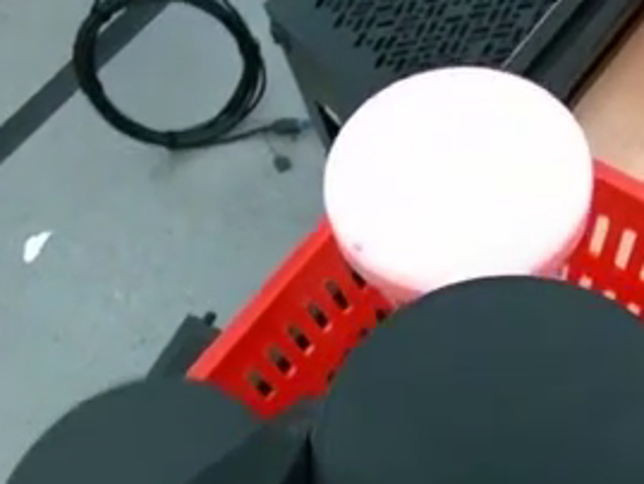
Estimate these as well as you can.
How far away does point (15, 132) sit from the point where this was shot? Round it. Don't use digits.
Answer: One hundred fifty-four centimetres
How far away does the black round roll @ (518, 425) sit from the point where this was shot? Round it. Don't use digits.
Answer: Eight centimetres
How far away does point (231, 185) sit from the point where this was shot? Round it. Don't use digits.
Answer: One hundred thirty-five centimetres
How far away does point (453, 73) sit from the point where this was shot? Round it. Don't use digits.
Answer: Thirteen centimetres
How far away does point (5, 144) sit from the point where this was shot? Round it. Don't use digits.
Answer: One hundred fifty-three centimetres
